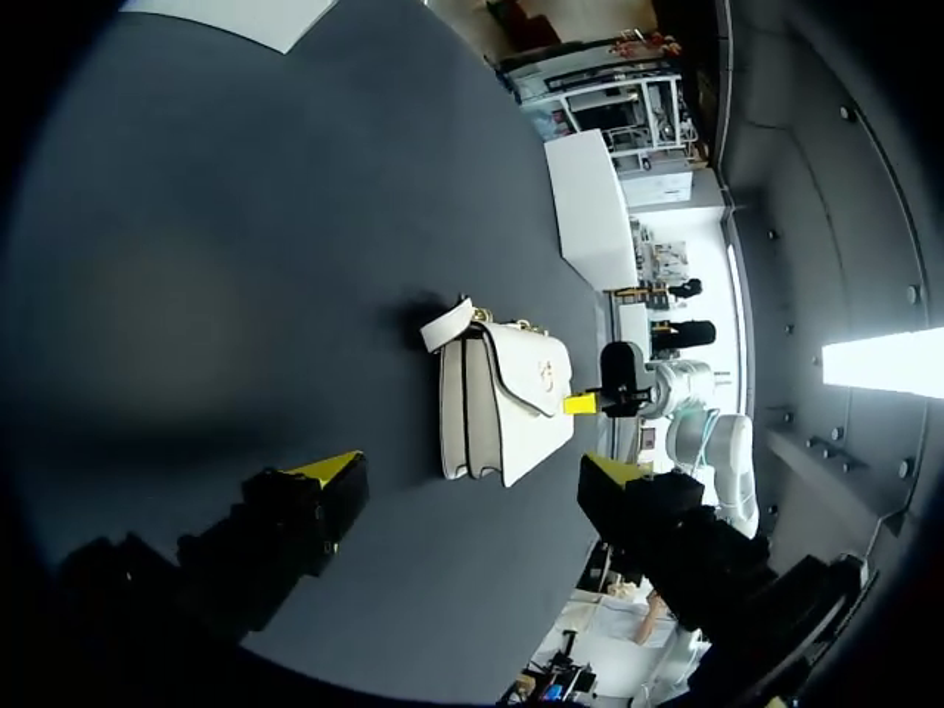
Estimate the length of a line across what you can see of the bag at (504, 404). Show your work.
Physical span ≈ 13.9 cm
Edge pixels: (490, 316), (517, 480)
Span in pixels = √((517 − 490)² + (480 − 316)²) = 166 px
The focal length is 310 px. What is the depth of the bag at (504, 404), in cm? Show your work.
Depth = focal length × physical span ÷ span in pixels = 310 × 13.9 ÷ 166 = 26.0 cm
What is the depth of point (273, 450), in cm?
14.4
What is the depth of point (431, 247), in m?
0.270
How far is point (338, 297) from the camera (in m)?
0.189
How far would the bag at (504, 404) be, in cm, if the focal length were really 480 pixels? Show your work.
Depth = focal length × physical span ÷ span in pixels = 480 × 13.9 ÷ 166 = 40.2 cm
